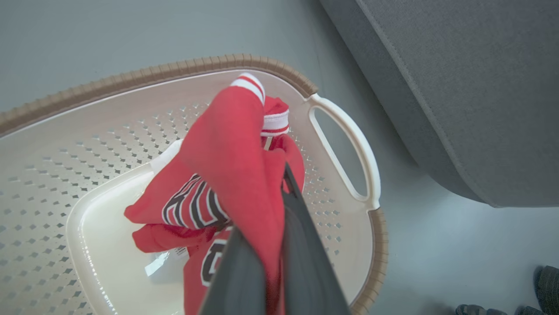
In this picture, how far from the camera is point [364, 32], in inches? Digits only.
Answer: 12.7
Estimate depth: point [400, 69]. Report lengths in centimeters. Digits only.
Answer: 29.3
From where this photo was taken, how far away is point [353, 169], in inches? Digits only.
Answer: 15.3
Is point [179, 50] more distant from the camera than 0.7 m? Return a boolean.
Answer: false
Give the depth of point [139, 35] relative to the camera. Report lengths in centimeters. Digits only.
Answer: 33.0
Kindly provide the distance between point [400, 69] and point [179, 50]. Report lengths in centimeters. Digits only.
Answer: 34.1
